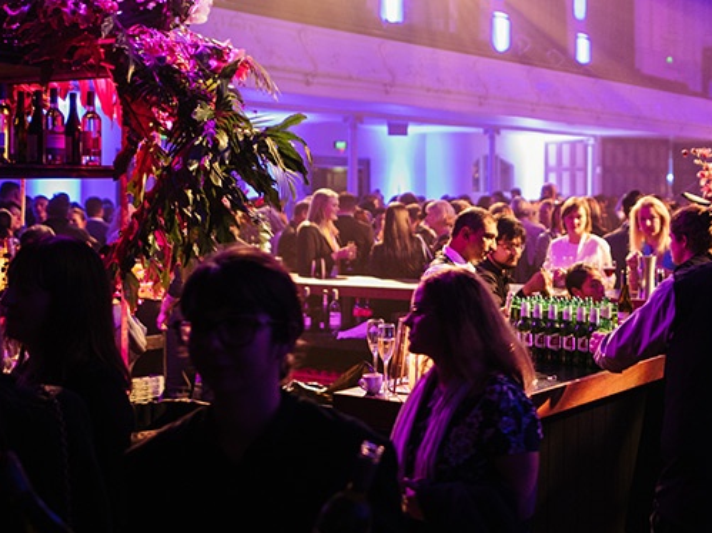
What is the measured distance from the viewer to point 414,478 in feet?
8.81

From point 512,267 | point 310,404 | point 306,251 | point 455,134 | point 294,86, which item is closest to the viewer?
point 310,404

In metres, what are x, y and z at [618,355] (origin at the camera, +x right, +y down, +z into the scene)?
(0.79, 0.27, 3.70)

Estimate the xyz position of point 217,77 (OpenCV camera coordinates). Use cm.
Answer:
(-39, -55, 372)

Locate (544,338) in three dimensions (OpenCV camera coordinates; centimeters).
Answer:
(65, 25, 426)

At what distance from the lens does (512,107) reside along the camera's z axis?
616 inches

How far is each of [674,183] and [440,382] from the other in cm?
1932

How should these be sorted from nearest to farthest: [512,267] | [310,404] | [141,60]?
[310,404] < [141,60] < [512,267]

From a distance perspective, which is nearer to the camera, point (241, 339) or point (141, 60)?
point (241, 339)

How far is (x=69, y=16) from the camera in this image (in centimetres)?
355

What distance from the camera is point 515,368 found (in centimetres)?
270

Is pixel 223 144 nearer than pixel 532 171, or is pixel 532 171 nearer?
pixel 223 144

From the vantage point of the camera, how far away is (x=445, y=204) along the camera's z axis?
9381mm

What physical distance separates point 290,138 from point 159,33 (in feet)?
1.58

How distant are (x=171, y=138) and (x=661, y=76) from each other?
77.7ft

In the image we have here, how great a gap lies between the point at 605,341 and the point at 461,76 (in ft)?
37.0

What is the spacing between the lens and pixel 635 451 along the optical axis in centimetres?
436

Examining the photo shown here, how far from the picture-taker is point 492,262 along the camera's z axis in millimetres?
5373

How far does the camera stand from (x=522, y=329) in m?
4.36

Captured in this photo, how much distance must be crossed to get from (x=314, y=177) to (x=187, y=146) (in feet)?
42.5

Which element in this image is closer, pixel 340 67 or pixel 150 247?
pixel 150 247

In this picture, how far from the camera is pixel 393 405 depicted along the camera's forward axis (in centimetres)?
360

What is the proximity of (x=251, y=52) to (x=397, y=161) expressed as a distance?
24.2 feet
